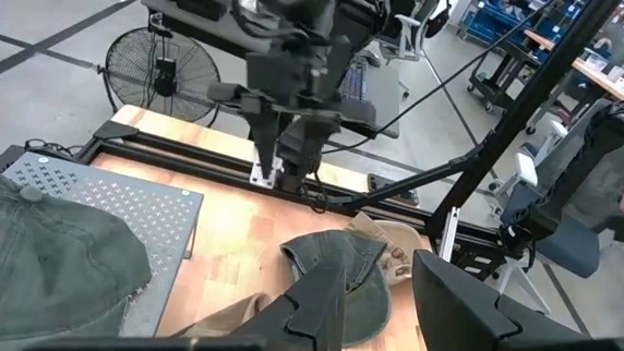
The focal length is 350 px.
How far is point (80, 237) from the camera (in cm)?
31.8
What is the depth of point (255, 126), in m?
0.38
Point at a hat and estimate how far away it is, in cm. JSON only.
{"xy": [333, 245], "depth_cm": 69.6}
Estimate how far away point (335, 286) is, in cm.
8.0
